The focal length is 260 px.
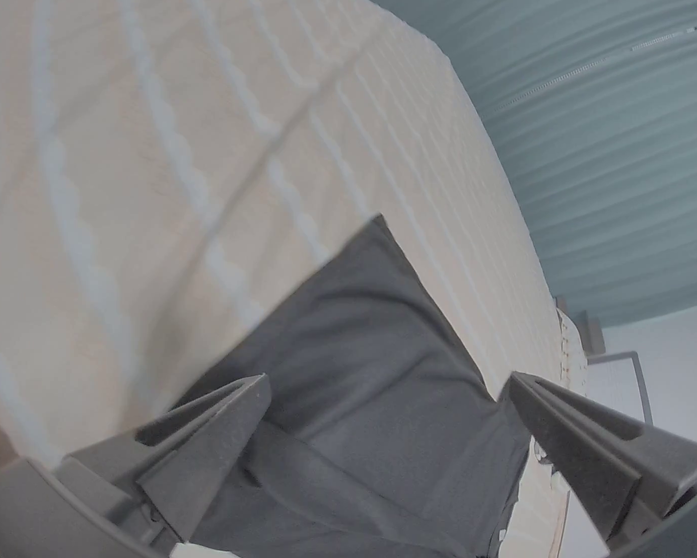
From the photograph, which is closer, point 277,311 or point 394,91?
point 277,311

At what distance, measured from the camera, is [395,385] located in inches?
9.34

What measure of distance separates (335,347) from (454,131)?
63.6cm

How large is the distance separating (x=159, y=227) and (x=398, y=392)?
231 mm

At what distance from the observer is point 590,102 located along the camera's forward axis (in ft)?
2.568

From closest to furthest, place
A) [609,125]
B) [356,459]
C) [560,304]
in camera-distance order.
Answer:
[356,459], [609,125], [560,304]

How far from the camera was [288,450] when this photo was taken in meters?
0.160

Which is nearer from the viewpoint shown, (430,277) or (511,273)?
(430,277)

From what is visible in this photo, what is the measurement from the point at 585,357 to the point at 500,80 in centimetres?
181.5

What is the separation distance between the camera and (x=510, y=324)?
1.754 ft

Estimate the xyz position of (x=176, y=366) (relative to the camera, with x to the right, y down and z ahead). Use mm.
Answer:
(-97, 50, 132)

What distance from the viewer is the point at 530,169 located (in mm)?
1167

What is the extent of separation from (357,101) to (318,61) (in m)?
0.074

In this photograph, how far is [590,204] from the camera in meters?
1.052

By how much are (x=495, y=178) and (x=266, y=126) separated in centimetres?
87.5

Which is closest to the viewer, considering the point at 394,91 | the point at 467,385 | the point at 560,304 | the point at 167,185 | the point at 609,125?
the point at 167,185

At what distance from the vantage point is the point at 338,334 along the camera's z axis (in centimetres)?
20.8

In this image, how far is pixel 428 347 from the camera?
280 mm

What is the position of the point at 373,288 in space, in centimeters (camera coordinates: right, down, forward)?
(2.3, 0.9, 24.2)

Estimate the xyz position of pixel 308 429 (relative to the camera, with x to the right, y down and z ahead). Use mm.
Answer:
(-30, 105, 173)

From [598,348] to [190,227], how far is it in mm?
2191

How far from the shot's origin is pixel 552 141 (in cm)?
101.2

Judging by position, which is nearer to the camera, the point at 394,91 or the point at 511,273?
the point at 394,91
